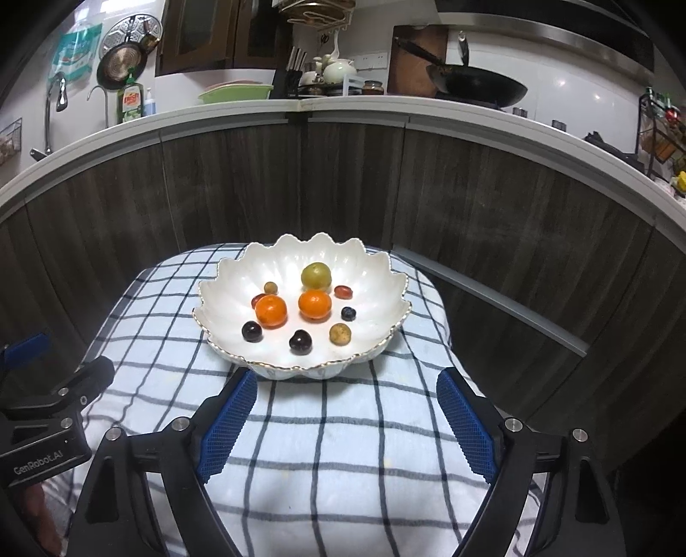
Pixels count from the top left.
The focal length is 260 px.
So how far away from us is pixel (166, 419) in this picture? No need to be exact. Reply in plain English.
Answer:
The depth of pixel (166, 419) is 9 in.
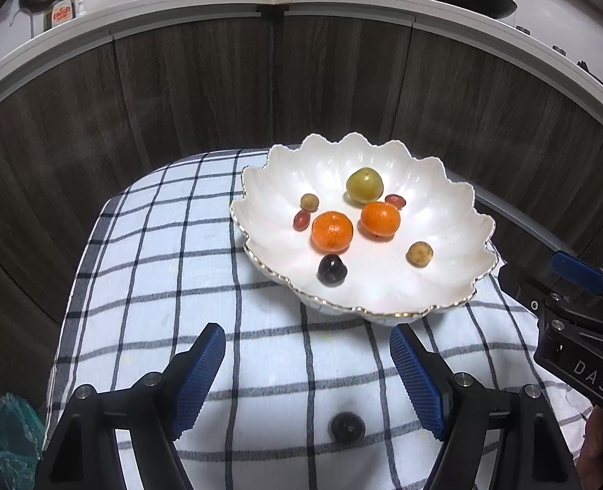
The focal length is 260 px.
So how far away from us is pixel (416, 173) in this picture? No need to be exact. Reply in plain English.
Answer:
The depth of pixel (416, 173) is 13 in.
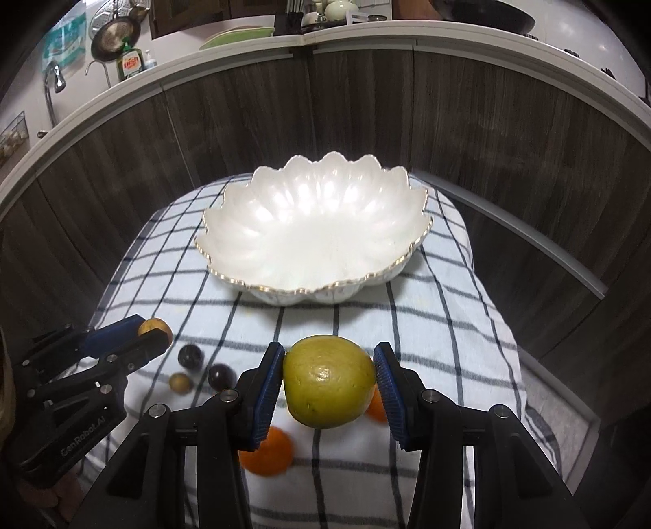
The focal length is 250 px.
So how far away from us is pixel (510, 396) in this picture? No need to be exact. Reply in plain English.
Answer:
The depth of pixel (510, 396) is 6 in.
